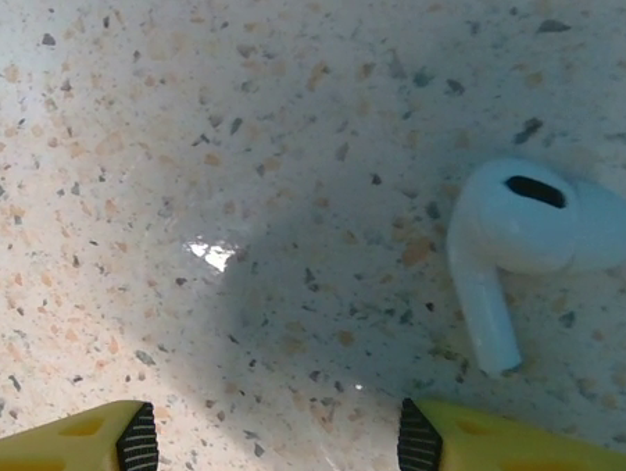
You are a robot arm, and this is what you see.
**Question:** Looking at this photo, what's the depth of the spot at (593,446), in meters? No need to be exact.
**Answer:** 0.07m

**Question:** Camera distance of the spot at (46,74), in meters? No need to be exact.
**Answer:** 0.10m

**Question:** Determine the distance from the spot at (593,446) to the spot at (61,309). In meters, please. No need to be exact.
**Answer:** 0.10m

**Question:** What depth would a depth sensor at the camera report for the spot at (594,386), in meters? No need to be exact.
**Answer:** 0.09m

